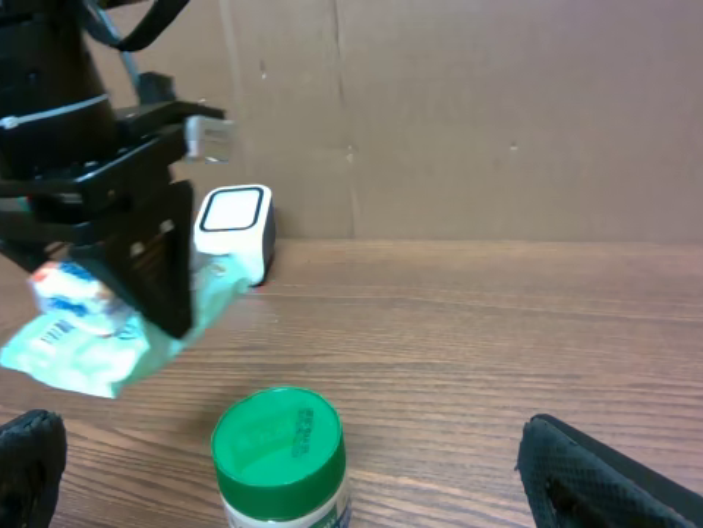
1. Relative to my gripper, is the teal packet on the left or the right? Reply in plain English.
left
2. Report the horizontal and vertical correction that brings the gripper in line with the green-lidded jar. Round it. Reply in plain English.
Move 1 cm to the left and 10 cm down.
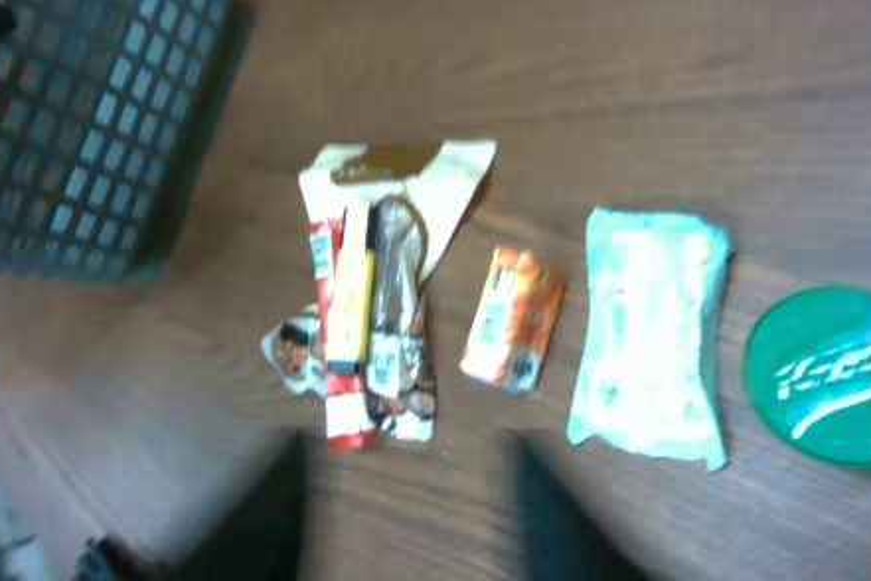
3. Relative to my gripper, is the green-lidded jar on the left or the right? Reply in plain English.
right
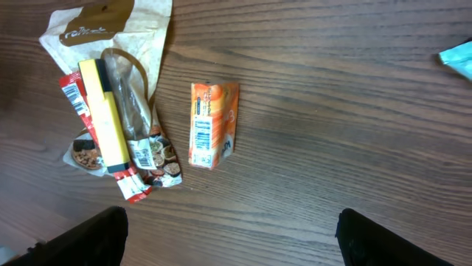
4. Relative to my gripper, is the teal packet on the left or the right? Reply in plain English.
right
